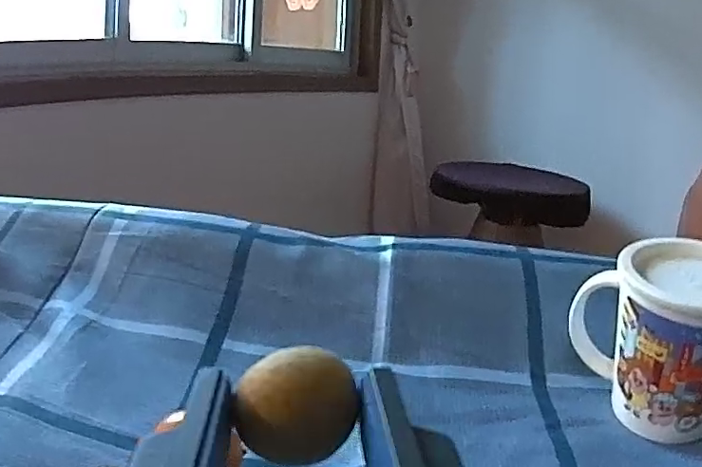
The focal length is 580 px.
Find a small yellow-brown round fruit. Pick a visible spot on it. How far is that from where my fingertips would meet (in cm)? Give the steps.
Where the fingertips would meet: pixel (293, 398), depth ≈ 12.9 cm
Small yellow-brown round fruit: pixel (298, 400), depth ≈ 11.2 cm
Ahead = object depth − fingertip depth = 11.2 − 12.9 = -1.7 cm
Right of the fingertips ≈ 0.1 cm
Down from the fingertips ≈ -0.5 cm
Distance = √(ahead² + right² + down²) = √((-1.7)² + 0.1² + (-0.5)²) = 1.8 cm
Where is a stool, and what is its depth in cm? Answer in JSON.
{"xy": [521, 198], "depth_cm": 192.0}
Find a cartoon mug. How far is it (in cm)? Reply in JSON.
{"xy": [689, 297], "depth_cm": 25.4}
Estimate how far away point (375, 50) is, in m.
2.402
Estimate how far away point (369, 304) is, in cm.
38.8
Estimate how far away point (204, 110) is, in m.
1.751
